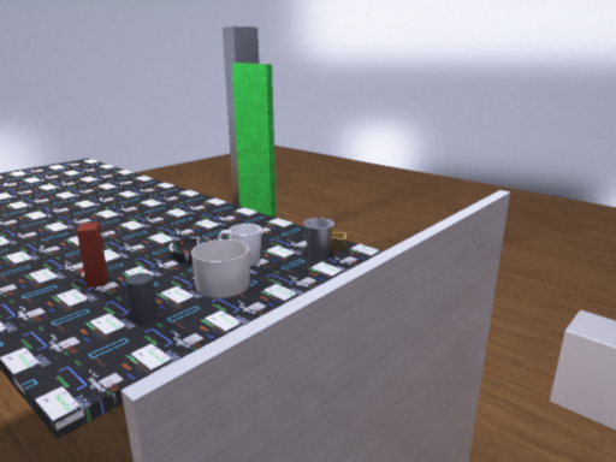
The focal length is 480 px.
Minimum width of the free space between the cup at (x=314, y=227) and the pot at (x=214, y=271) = 163 millimetres
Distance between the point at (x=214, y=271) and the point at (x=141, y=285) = 151 millimetres
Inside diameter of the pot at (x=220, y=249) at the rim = 116 millimetres
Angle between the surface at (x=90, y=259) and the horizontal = 90°
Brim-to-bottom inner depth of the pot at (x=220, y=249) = 80 millimetres
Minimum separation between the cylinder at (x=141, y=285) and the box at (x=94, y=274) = 158 millimetres
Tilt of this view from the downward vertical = 69°
